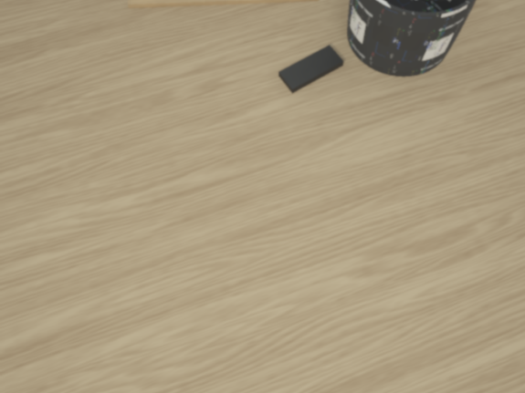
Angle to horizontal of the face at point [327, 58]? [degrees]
0

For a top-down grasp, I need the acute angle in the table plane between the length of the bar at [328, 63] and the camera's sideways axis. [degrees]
32

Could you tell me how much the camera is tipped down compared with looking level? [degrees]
68

